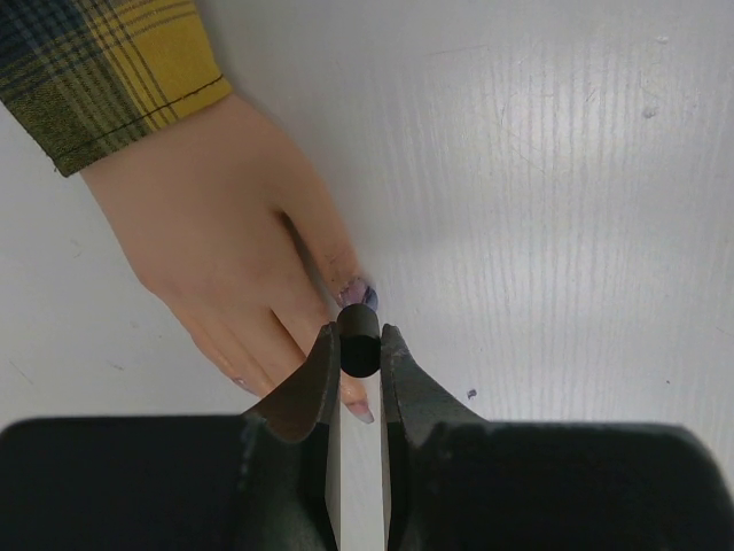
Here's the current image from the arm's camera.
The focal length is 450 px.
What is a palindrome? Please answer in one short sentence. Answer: A palindrome is a word or phrase that reads the same forwards and backwards.
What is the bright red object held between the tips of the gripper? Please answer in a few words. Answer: The held object is black, not red.
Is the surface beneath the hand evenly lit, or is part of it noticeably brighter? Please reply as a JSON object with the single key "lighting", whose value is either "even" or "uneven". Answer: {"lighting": "uneven"}
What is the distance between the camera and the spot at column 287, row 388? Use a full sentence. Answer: From where the picture was taken, the spot at column 287, row 388 is about 9.3 cm away.
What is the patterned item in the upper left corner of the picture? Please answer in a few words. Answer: The cuff of a sleeve.
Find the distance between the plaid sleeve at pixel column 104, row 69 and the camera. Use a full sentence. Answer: The plaid sleeve at pixel column 104, row 69 sits 13.4 cm from the camera.
